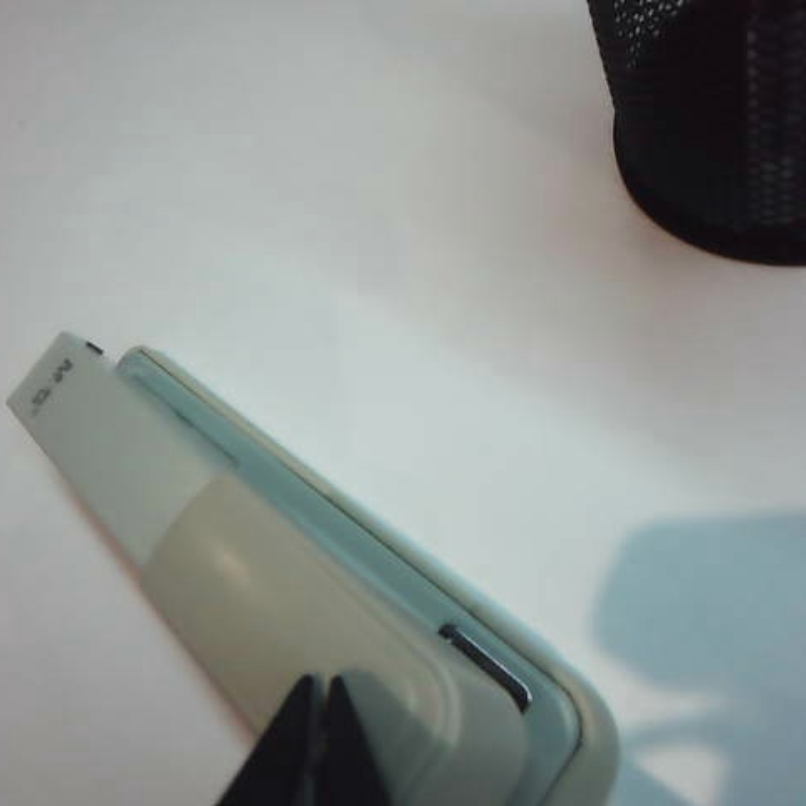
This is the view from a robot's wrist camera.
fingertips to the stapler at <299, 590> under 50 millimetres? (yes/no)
Yes.
